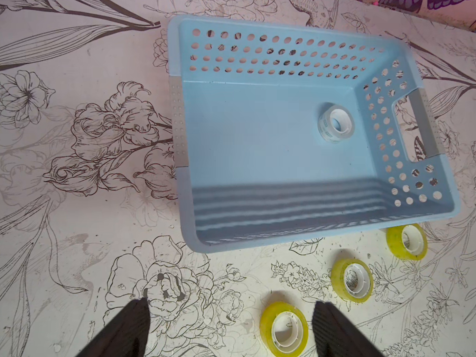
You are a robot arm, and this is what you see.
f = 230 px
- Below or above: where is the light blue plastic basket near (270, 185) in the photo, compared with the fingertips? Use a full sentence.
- In the photo, the light blue plastic basket near (270, 185) is above the fingertips.
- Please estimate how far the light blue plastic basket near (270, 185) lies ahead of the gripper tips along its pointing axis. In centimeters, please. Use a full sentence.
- Looking down the gripper's axis, the fingertips are behind the light blue plastic basket near (270, 185) by 19.4 cm.
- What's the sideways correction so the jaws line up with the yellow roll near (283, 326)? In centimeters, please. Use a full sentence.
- Measured left/right from the fingertips, the yellow roll near (283, 326) sits 5.7 cm right.
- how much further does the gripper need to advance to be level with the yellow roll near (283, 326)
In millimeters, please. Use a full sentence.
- The yellow roll near (283, 326) lies ahead of the gripper tips, along the gripper axis, by 99 mm.
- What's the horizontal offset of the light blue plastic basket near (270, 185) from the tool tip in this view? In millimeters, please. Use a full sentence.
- The lateral offset of the light blue plastic basket near (270, 185) from the gripper fingertips is 46 mm right.
